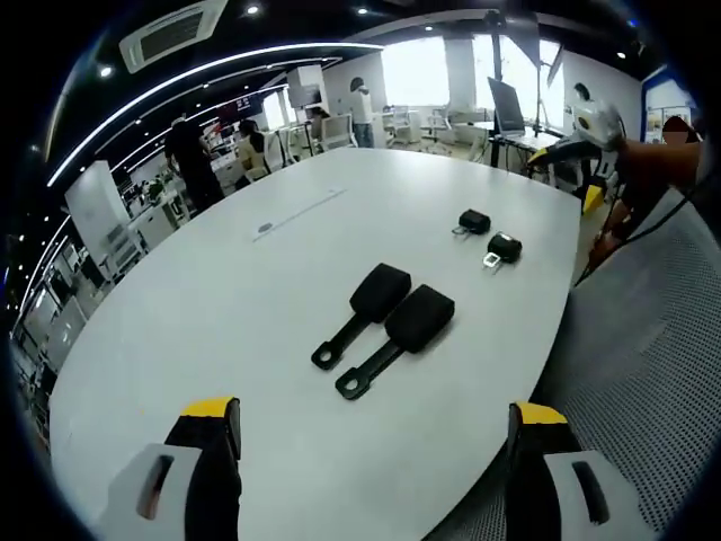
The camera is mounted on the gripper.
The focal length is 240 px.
Can you tell how much farther the camera is from pixel [386, 116] than from pixel [316, 238], in cm? Reply in plain English.
Answer:
It's 309.7 centimeters farther away.
Depth to pixel [459, 391], please. Give it in cm. Reply in plain English.
Answer:
Close to 21.0 centimeters.
How far is pixel [258, 338] from pixel [316, 238], in cm? Reply in plain English.
Answer:
They're about 22.4 centimeters apart.
For pixel [272, 115] and pixel [418, 479], which is farther from the camera? Reply in plain English.
Answer:
Pixel [272, 115], it's more distant.
As seen in the photo, which lies farther from the camera: pixel [239, 378] or pixel [258, 338]? Reply in plain English.
Answer:
It would be pixel [258, 338].
Can you estimate how far pixel [272, 115] is from pixel [239, 378], in cm? Reply in plain English.
Answer:
Best guess: 427.2 centimeters.
Length of the straight line joining pixel [459, 391] and pixel [386, 116], in cm? Reply in plain English.
Answer:
462.7 centimeters or so.
